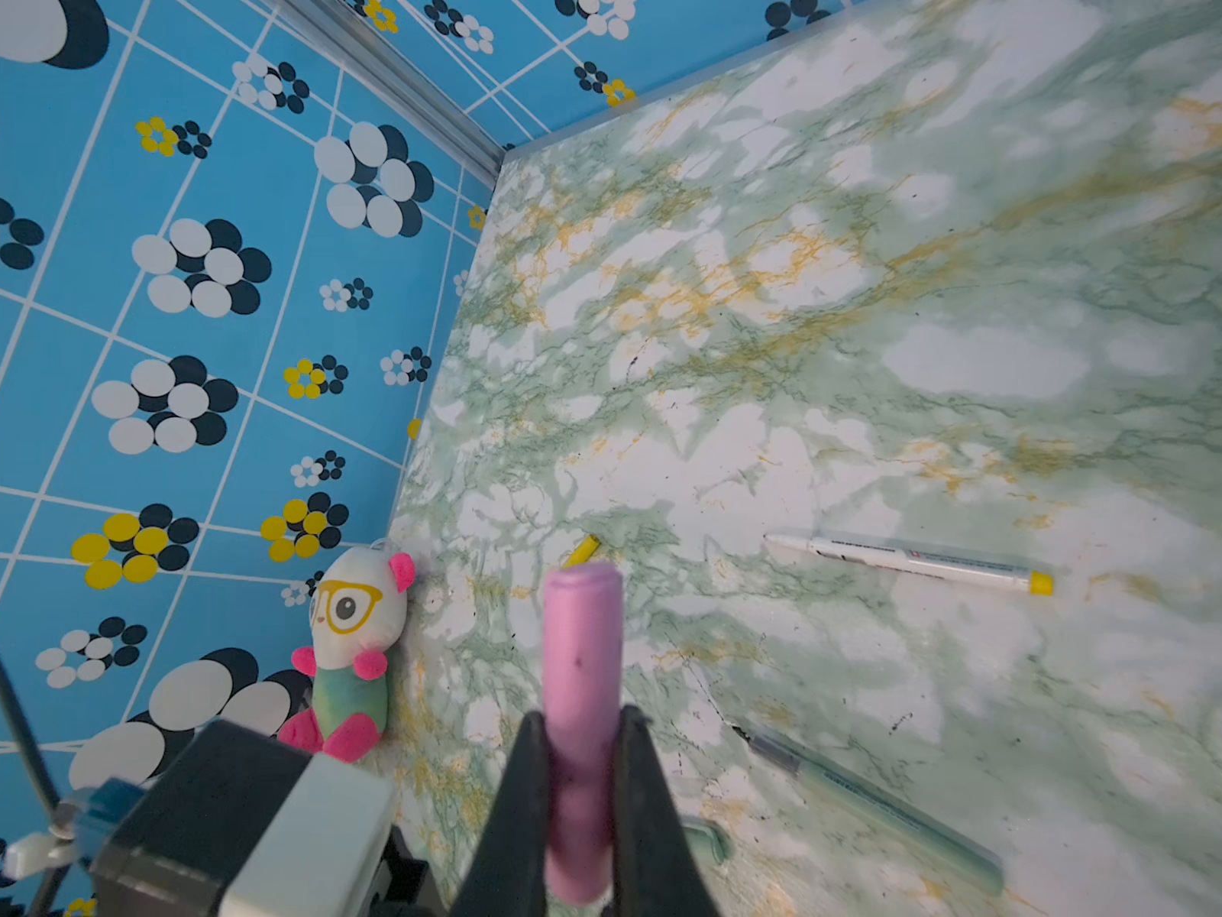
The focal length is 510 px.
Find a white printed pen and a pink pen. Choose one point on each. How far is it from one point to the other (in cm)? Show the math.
White printed pen: pixel (1010, 578), depth ≈ 23.0 cm
Pink pen: pixel (583, 590), depth ≈ 7.9 cm
Difference across the image ≈ 20.2 cm
Depth difference = 23.0 - 7.9 = 15.1 cm
Straight-line distance = √(difference across the image² + depth difference²) = √(20.2² + 15.1²) = 25.2 cm
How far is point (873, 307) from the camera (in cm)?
30.7
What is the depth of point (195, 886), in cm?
9.0
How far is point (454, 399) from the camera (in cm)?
60.0
